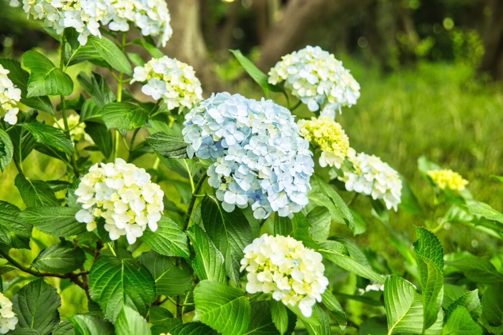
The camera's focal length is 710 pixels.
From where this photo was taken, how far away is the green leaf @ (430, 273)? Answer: ~89.9 centimeters
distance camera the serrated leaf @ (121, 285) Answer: ~87.5 centimeters
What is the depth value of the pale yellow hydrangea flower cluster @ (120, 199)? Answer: ~85.5 centimeters
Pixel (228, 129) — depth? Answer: ~89.5 centimeters
